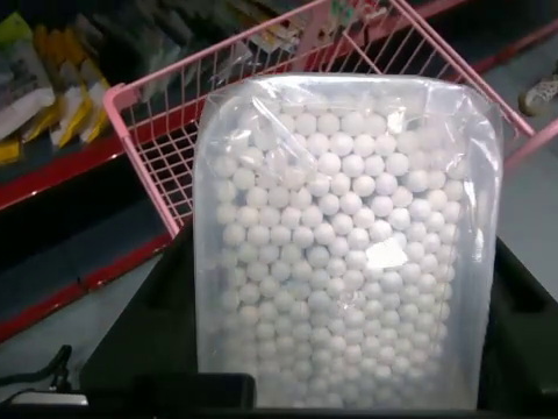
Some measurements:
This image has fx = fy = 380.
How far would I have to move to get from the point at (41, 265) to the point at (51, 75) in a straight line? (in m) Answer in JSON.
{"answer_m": 0.552}

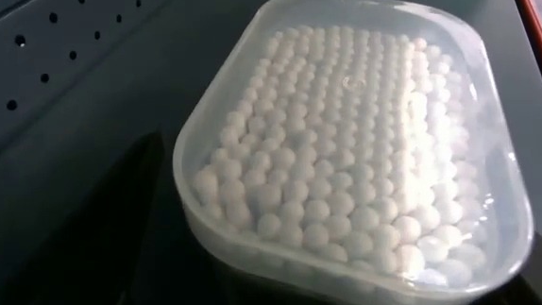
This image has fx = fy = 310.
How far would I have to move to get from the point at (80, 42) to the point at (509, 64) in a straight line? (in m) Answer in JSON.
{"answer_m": 0.283}

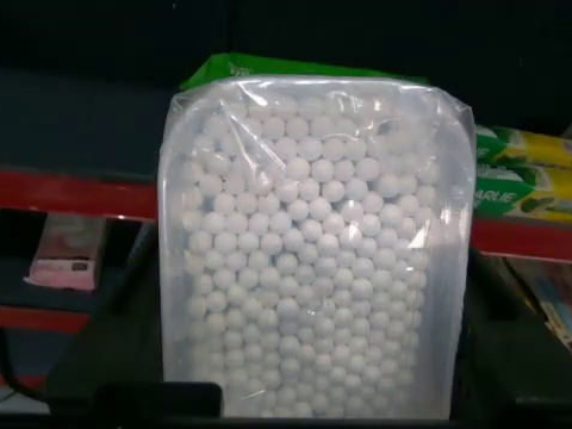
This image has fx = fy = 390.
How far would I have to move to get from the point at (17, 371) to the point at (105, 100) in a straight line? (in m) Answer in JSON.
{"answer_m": 0.937}

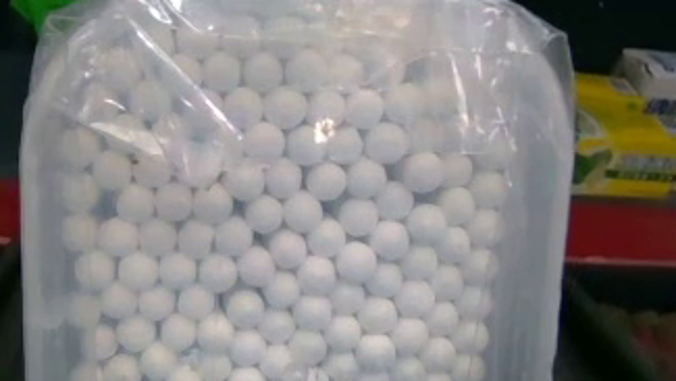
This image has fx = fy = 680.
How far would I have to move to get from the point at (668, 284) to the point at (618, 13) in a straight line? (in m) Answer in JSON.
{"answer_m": 0.439}

